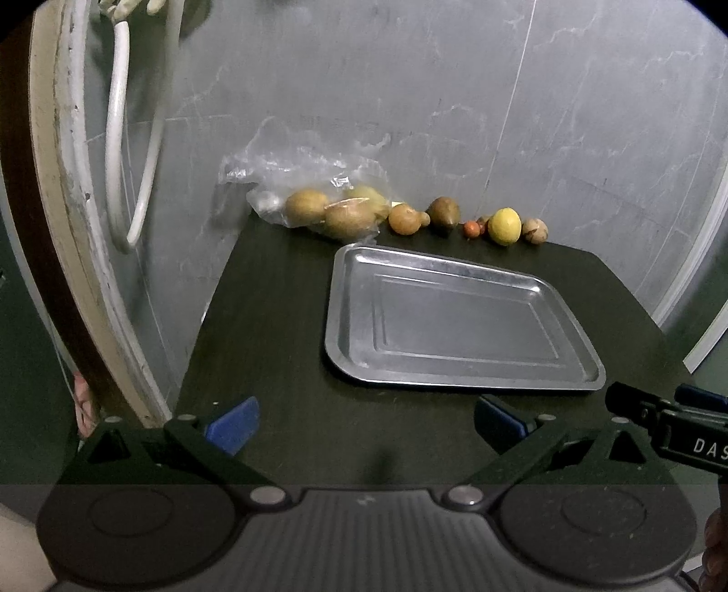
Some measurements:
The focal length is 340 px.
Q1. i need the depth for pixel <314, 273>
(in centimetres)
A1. 37.3 centimeters

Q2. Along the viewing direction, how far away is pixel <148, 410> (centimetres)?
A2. 62.4 centimeters

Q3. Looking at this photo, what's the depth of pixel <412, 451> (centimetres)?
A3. 23.6 centimeters

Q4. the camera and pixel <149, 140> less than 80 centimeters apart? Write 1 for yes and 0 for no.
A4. 1

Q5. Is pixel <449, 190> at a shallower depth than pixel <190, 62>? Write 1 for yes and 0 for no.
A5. 0

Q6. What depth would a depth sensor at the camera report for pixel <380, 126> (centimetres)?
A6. 44.2 centimeters

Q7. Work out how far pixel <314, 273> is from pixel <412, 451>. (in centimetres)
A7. 22.3 centimeters

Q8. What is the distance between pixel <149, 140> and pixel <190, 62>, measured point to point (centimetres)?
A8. 13.0 centimeters

